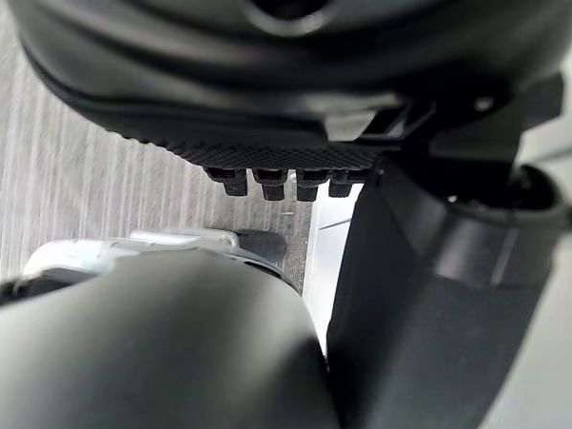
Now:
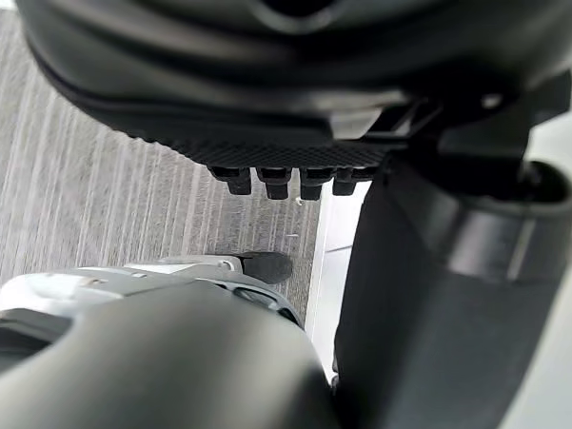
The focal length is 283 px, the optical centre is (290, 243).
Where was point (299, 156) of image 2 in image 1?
on the gripper
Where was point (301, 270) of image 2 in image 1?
[296, 250]
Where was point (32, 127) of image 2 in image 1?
[26, 112]
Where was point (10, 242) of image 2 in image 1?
[15, 226]
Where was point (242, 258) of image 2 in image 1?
[239, 234]
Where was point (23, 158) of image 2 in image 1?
[20, 143]
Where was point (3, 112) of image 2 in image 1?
out of view
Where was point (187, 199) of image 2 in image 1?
[181, 179]
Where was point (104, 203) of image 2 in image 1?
[101, 185]
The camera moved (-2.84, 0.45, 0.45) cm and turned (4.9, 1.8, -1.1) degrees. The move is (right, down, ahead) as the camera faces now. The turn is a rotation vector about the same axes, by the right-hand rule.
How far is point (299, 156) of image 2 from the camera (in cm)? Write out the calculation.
In image 1: it moves with the camera, so can't triangulate
Depth by eye ~ 7.4 cm
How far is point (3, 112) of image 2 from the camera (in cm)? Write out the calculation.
In image 1: out of view, so can't triangulate
Depth by eye ~ 55.8 cm
